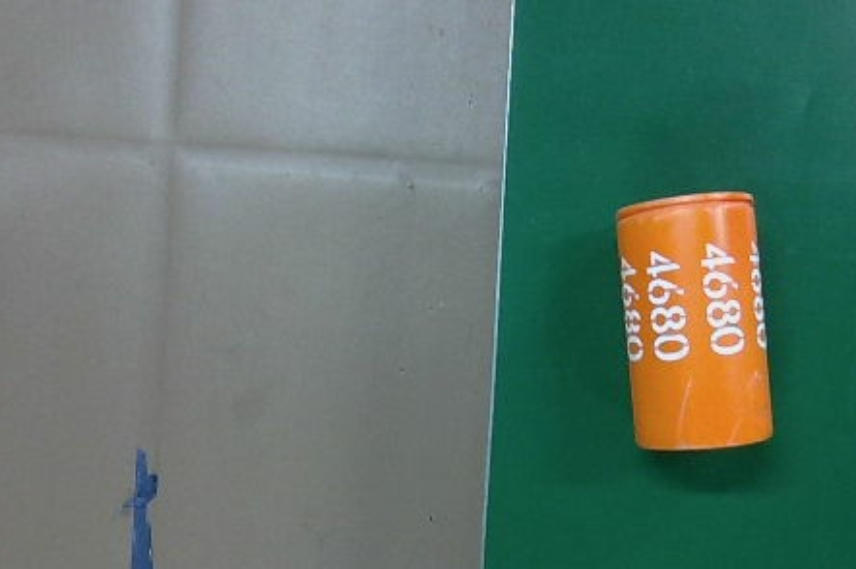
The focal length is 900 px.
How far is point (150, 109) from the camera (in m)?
0.39
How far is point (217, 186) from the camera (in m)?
0.40
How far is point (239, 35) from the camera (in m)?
0.39
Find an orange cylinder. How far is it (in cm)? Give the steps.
Location: (692, 281)
Edge pixels: (684, 197), (705, 448)
Size in the image = √((705 - 684)² + (448 - 197)²) = 252 px
True size ≈ 8.2 cm
Distance from the camera = focal length · true size / size in the image = 900 · 8.2 / 252 = 29.3 cm
